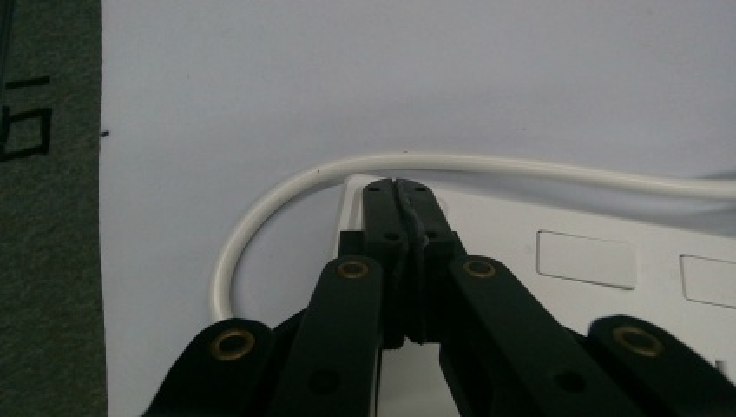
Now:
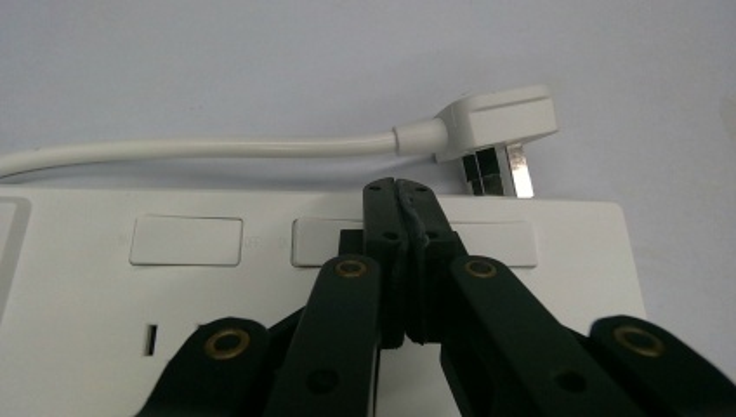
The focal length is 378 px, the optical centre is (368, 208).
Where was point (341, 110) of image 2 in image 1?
[654, 148]
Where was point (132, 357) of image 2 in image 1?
hidden
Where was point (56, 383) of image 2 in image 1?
hidden
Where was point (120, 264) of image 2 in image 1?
[528, 272]
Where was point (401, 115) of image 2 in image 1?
[715, 160]
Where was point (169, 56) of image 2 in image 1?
[491, 78]
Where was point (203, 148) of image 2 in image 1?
[560, 171]
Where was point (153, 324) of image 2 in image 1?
hidden
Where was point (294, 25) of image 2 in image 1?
[603, 60]
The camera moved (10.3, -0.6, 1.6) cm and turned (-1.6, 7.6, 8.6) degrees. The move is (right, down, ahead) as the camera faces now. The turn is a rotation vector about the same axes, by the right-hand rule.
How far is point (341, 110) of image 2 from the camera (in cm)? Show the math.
Same point in image 1: (654, 148)
Lens distortion: small
Corrected for the turn = (654, 148) rotated by (1.6, -7.6, -8.6) degrees = (572, 107)
Shift in x = 572 - 341 = 231 px
Pixels from centre = 572 - 368 = 204 px
Depth = (focal length × move right - pixels from centre × move ahead) / shift = (378 × 10.3 - 204 × 1.6) / 231 = (3893.4 - 326.4) / 231 = 3567 / 231 = 15.4 cm
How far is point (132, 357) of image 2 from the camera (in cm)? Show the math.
Same point in image 1: hidden, so can't triangulate
Depth ≈ 9.7 cm
